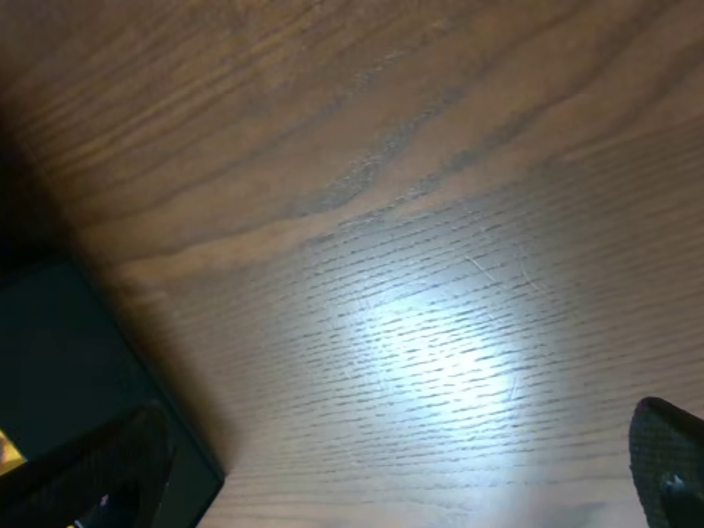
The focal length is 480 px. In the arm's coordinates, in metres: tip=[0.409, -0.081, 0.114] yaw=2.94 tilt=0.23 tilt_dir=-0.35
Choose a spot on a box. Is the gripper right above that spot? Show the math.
Box: pixel (30, 368)
Where the gripper would land: (459, 233)
Gap right in the picture ≈ -0.192 m
Gap up in the picture ≈ -0.064 m
Picture right, in the arm's axes = (cos(yaw), sin(yaw)) = (cos(2.94), sin(2.94)) = (-0.980, 0.200)
Picture up, in the arm's axes = (-sin(yaw), cos(yaw)) = (-0.200, -0.980)
Move = gap right × picture right + gap up × picture up = -0.192 × (-0.980, 0.200) + (-0.064) × (-0.200, -0.980) = (0.201, 0.024) m
Target = tip + move = (0.409, -0.081) + (0.201, 0.024) = (0.610, -0.057) m
Distance to move = √(0.201² + 0.024²) = 0.202 m
Lined up (within 0.02 m)? 0.202 ≥ 0.02, so no
